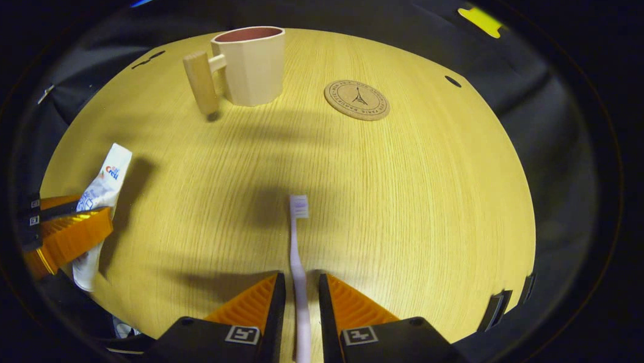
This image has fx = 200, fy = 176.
- how far away is point <361, 312> from the camera in this shot
- Estimated at 3.4 inches.
- Point <151, 167> or point <194, 117>: which one is nearer the camera?
- Point <151, 167>, by the look of it.
- Find the depth of point <337, 264>.
- I'd estimate 6.0 inches.
- Can you tell if point <399, 274> is more than 3 inches away from the camera?
- Yep
